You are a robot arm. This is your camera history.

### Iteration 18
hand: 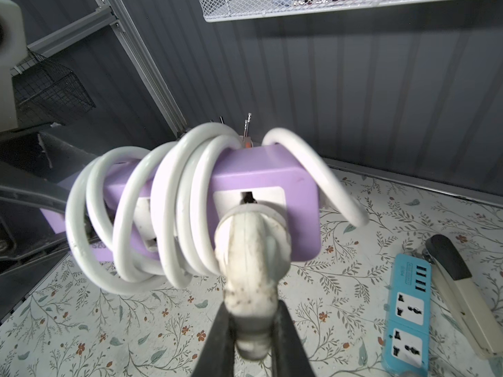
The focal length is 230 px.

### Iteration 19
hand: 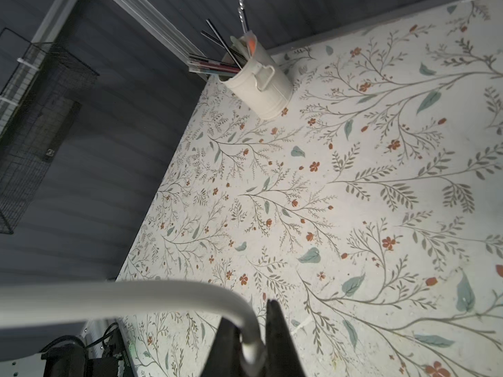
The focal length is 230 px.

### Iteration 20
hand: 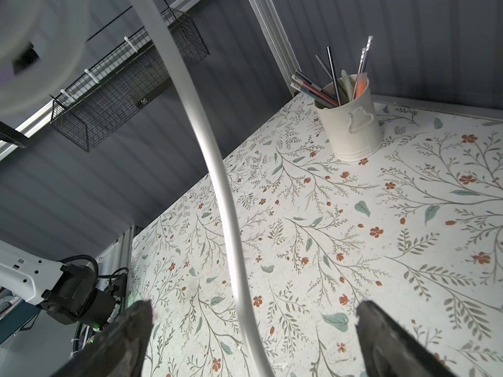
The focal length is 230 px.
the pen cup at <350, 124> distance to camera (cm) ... 37
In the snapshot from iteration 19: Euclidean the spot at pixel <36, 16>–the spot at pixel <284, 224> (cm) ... 71
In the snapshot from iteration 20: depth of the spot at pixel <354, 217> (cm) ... 36
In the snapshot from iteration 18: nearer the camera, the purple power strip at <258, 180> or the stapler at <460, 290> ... purple power strip
